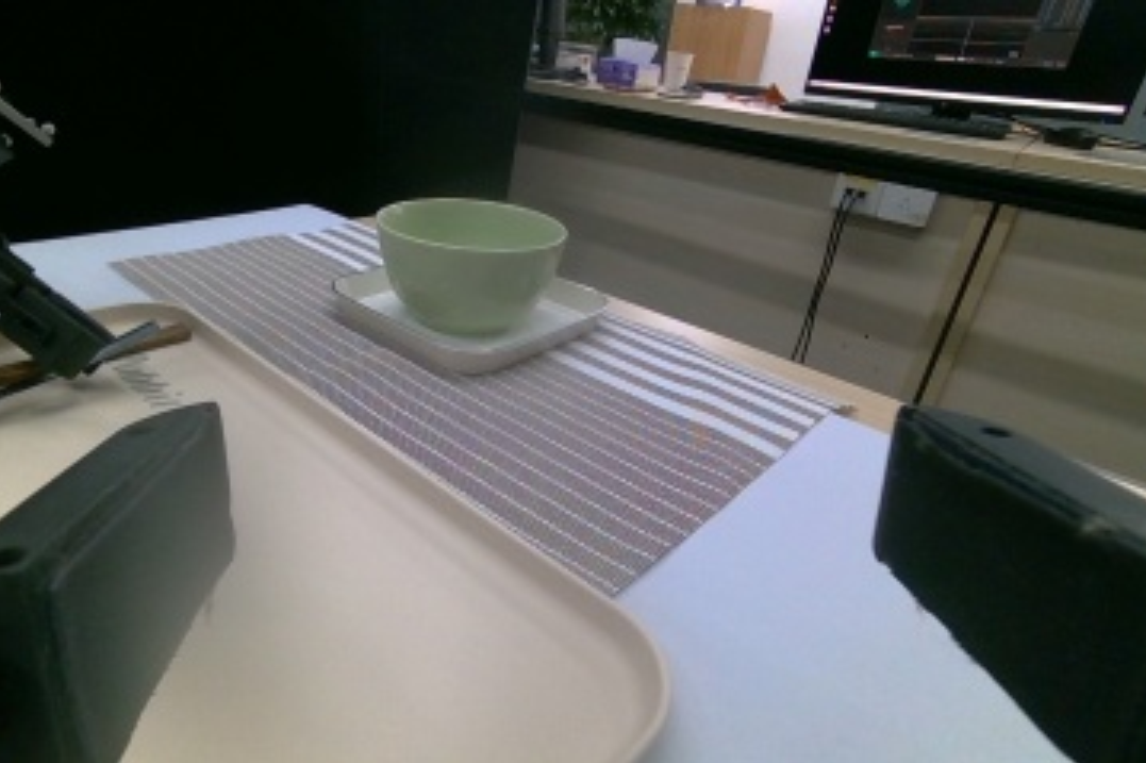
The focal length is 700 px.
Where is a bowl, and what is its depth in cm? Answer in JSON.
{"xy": [470, 250], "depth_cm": 38.6}
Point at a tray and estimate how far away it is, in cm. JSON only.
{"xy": [403, 646], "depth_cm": 21.9}
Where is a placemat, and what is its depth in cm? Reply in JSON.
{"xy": [601, 442], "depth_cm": 34.6}
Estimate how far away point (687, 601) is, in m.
0.251
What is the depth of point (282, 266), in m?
0.540
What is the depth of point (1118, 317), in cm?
115.2
